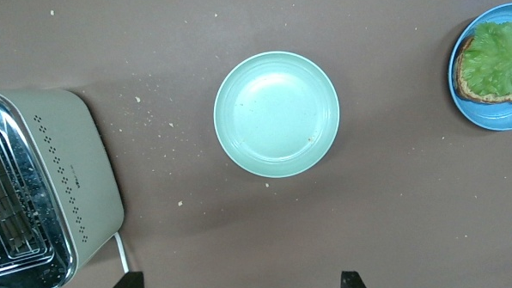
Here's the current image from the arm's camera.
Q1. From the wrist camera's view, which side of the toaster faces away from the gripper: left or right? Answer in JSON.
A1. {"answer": "left"}

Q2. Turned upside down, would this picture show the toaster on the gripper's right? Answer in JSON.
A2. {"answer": "yes"}

